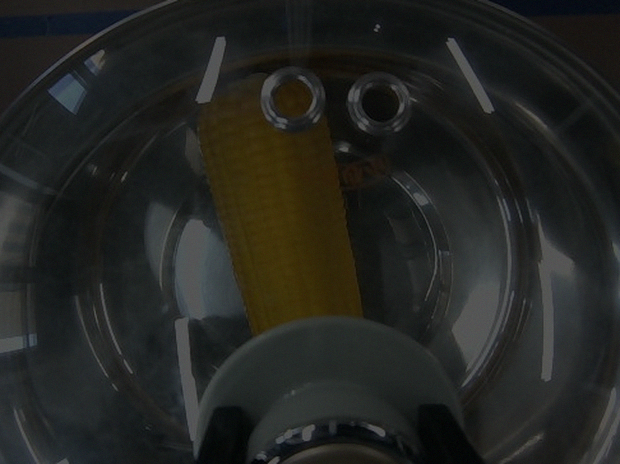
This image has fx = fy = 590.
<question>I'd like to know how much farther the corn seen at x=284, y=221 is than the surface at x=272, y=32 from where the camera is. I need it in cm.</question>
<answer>3.9 centimeters</answer>
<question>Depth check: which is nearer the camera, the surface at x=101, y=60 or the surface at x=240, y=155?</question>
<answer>the surface at x=101, y=60</answer>
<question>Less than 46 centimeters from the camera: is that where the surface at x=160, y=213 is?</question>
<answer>yes</answer>
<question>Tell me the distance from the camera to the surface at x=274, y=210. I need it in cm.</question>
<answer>21.2 centimeters</answer>
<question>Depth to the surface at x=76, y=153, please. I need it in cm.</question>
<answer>17.7 centimeters</answer>
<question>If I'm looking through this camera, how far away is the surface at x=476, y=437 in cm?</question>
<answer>24.8 centimeters</answer>
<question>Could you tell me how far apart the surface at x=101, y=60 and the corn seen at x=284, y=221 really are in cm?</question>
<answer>8.3 centimeters</answer>
